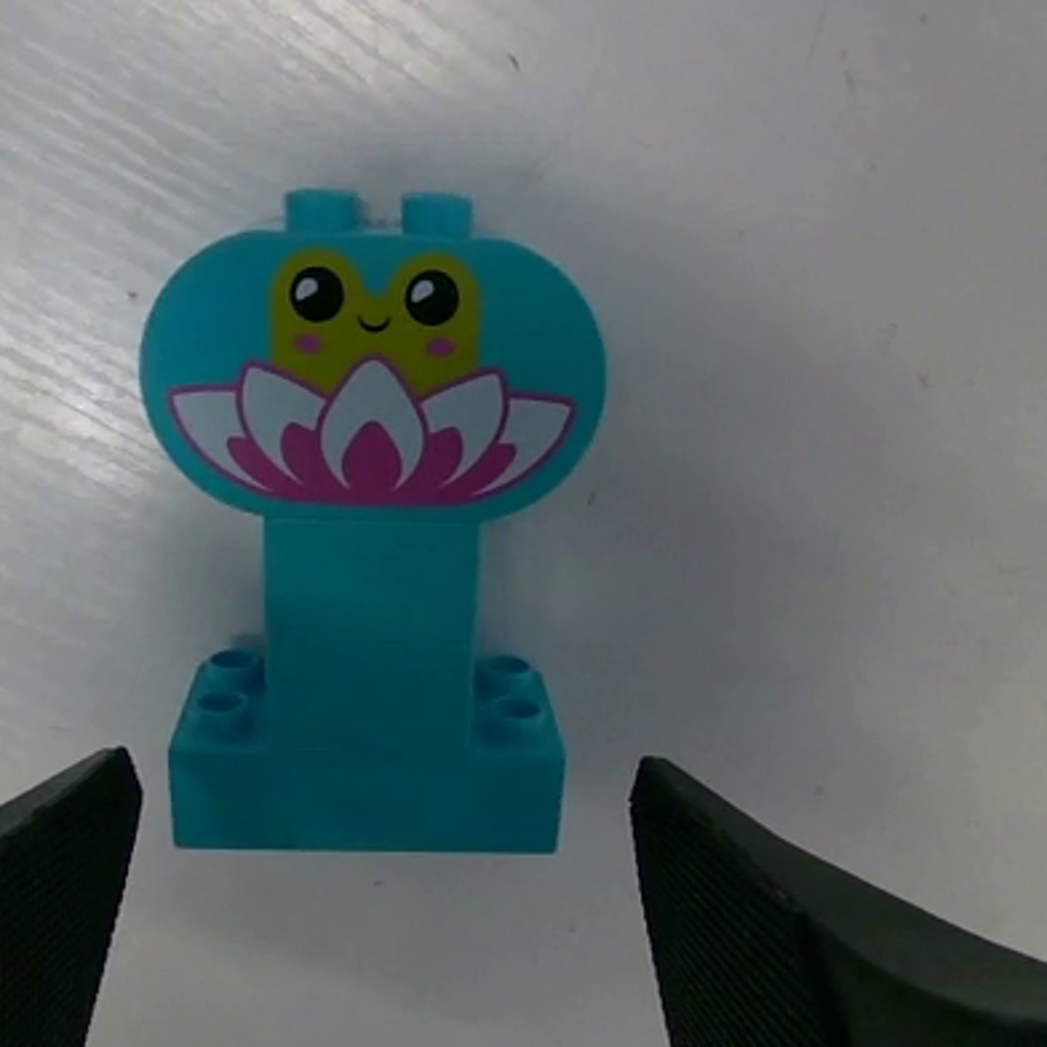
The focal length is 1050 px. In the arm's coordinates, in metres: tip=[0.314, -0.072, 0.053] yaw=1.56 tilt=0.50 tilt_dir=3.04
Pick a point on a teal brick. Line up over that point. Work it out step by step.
Teal brick: pixel (367, 602)
Spot straight below the gripper: (379, 727)
Gap right in the picture: about -0.001 m
Gap up in the picture: about 0.021 m
Picture right, in the arm's axes = (cos(yaw), sin(yaw)) = (cos(1.56), sin(1.56)) = (0.011, 1.000)
Picture up, in the arm's axes = (-sin(yaw), cos(yaw)) = (-1.000, 0.011)
Move = gap right * picture right + gap up * picture up = -0.001 * (0.011, 1.000) + 0.021 * (-1.000, 0.011) = (-0.021, -0.001) m
Goal = tip + move = (0.314, -0.072) + (-0.021, -0.001) = (0.293, -0.073) m
Distance to move = sqrt((-0.021)^2 + (-0.001)^2) = 0.021 m
Lined up before moving (within 0.02 m)? 0.021 >= 0.02, so no
